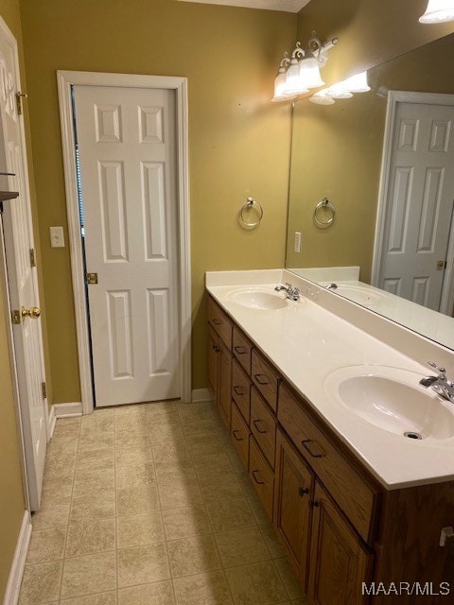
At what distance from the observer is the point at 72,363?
115 inches

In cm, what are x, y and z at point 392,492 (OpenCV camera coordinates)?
(38, 43, 103)

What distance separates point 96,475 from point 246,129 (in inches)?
85.9

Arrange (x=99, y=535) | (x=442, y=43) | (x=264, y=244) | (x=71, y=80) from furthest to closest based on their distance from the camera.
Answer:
(x=264, y=244)
(x=71, y=80)
(x=99, y=535)
(x=442, y=43)

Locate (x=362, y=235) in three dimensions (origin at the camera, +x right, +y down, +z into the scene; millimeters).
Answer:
(640, -314, 2139)

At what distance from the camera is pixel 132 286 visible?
2932 millimetres

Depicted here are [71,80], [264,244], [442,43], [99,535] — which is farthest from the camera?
[264,244]

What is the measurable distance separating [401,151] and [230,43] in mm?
1433

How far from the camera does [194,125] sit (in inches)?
108

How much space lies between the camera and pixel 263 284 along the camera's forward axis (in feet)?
10.1

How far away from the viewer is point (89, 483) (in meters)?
2.33

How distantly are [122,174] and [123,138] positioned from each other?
206mm

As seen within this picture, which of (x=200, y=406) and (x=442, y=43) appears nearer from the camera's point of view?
(x=442, y=43)

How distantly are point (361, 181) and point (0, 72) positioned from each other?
1625 mm

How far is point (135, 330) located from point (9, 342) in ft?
4.04

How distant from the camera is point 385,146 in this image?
192 centimetres

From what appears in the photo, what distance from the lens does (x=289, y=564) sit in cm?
178

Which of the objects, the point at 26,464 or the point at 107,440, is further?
the point at 107,440

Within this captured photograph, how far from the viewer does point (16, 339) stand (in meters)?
1.90

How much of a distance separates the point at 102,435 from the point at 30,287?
3.39 feet

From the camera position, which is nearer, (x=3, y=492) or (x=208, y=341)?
(x=3, y=492)

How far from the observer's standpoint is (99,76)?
8.34ft

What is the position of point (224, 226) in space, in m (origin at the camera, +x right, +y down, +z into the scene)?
(-0.02, -0.49, 2.93)
